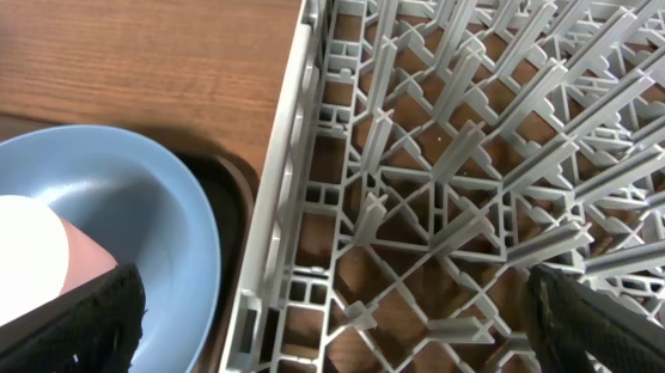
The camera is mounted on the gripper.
**how far sideways is the bowl near (117,185) from the tool tip
Report lengths in m. No need to be exact.**
Maybe 0.16 m left.

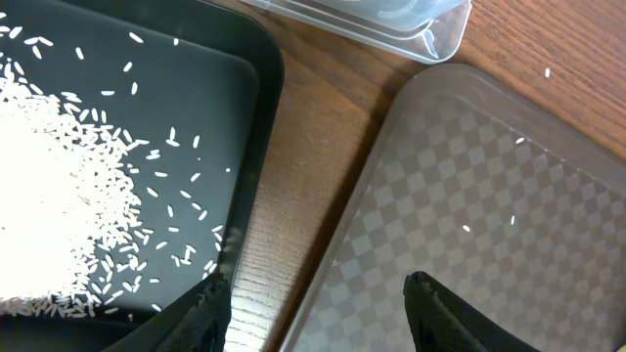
**how far sideways is the black tray near (209,79) from the tool tip
Report lengths in m. No need to be exact.**
Maybe 0.06 m left.

